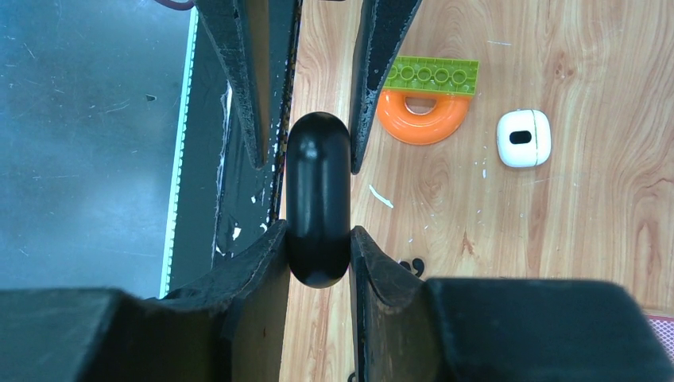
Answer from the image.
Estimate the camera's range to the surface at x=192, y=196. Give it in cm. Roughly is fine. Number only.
40
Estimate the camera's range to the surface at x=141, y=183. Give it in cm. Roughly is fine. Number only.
42
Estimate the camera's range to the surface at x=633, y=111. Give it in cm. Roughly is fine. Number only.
32
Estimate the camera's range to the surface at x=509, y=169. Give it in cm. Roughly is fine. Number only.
34
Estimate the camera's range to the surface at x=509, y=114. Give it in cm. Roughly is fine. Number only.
32
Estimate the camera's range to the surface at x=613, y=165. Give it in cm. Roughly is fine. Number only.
32
